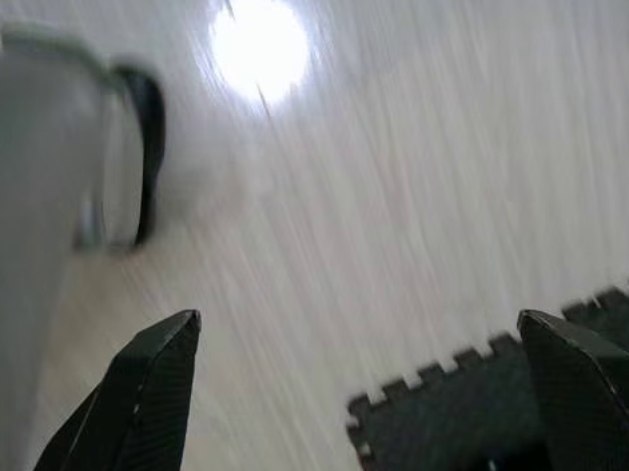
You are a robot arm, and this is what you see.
Input: Give the depth of the floor at (420, 186) relative to the camera. Roughly is fine.
Output: 68 cm
Input: What's the distance from my viewpoint to point (411, 78)? Roughly is fine.
Output: 64 cm
Input: Which is farther out, point (592, 158) or point (179, 136)?
Output: Point (592, 158)
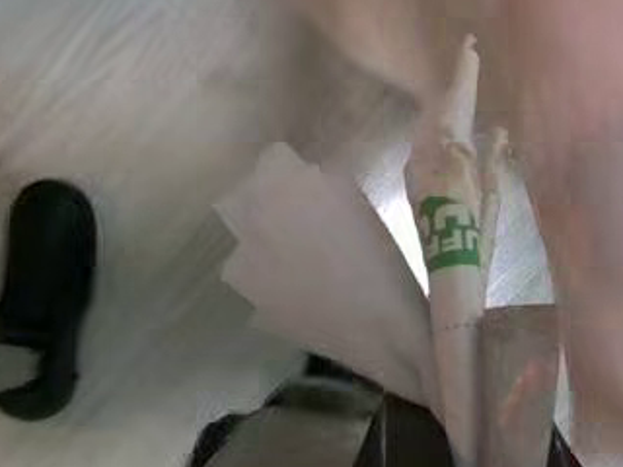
Input: Give the depth of the thin white paper wrapper at (440, 251) relative to the camera. Roughly is fine.
Output: 9 cm
Input: What's the distance from my viewpoint to point (10, 4)? Roughly is fine.
Output: 65 cm
Input: Which is farther out, point (98, 304) or point (372, 343)?
Output: Point (98, 304)
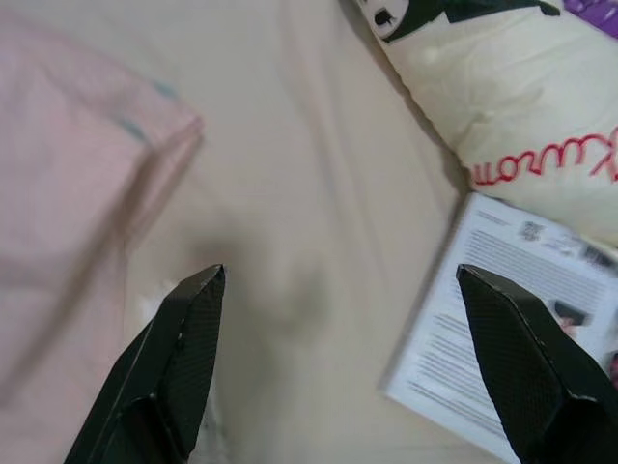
Input: Give the depth of point (462, 29) relative to the camera. Roughly is fine.
Output: 35 cm
Input: What's the distance from my viewpoint to the pillow at (68, 222)? Roughly is fine.
Output: 25 cm
Input: Which is farther out, point (271, 76) or point (190, 119)?
Output: Point (271, 76)
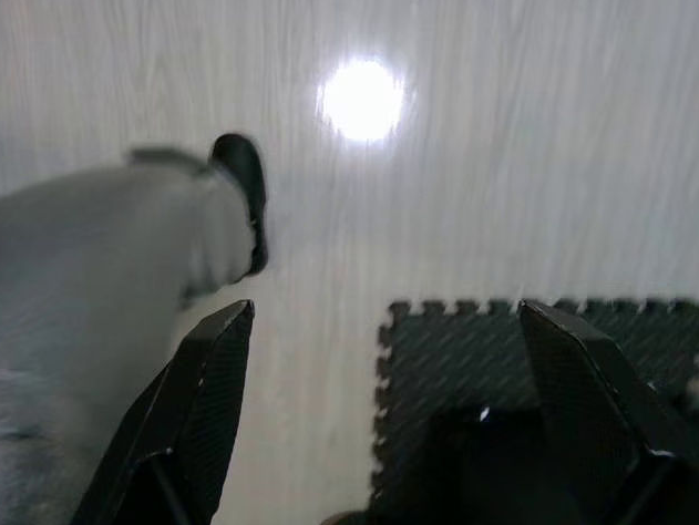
Input: Give the depth of point (301, 403) relative to the camera. Roughly is fine.
Output: 75 cm
Input: What's the distance from my viewpoint to point (458, 405)? Roughly is fine.
Output: 73 cm
Input: Which is farther out, point (476, 345) or point (440, 33)?
Output: Point (476, 345)
